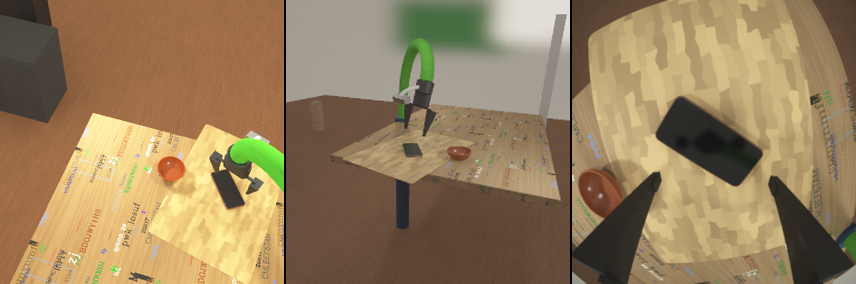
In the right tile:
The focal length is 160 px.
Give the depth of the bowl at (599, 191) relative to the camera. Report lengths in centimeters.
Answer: ~23.0 cm.
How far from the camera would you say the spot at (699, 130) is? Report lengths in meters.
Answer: ~0.204 m.
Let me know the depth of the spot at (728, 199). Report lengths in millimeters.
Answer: ~240 mm.
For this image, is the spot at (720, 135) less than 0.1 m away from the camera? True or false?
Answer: False.
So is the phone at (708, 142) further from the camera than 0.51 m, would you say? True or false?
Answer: False.
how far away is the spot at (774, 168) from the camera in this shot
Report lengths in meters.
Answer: ~0.229 m.
